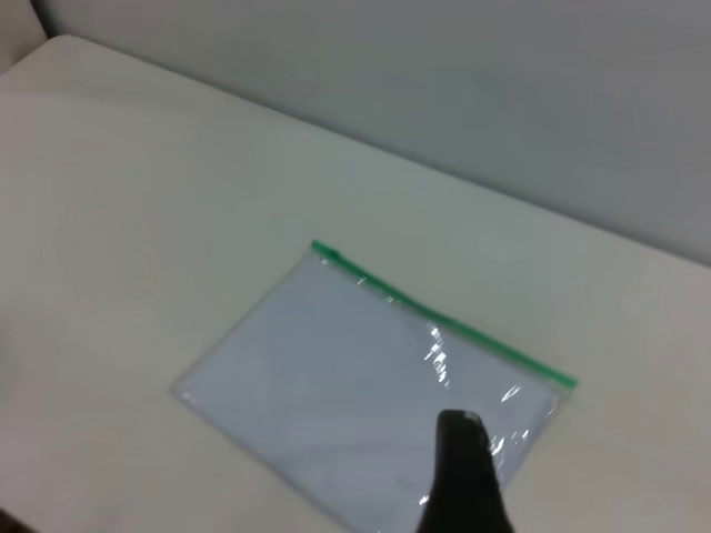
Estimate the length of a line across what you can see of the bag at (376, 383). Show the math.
True span ≈ 22.6 cm
Opposite edges: (301, 492), (428, 310)
Span in the image = sqrt((428 - 301)^2 + (492 - 310)^2) = 222 px
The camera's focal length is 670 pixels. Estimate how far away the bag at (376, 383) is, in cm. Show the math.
Depth = focal length * true span / span in the image = 670 * 22.6 / 222 = 68.2 cm
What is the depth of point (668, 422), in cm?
63.0
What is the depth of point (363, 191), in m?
0.816
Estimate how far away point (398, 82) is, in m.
0.766
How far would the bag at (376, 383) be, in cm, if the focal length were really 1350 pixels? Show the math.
Depth = focal length * true span / span in the image = 1350 * 22.6 / 222 = 137.4 cm
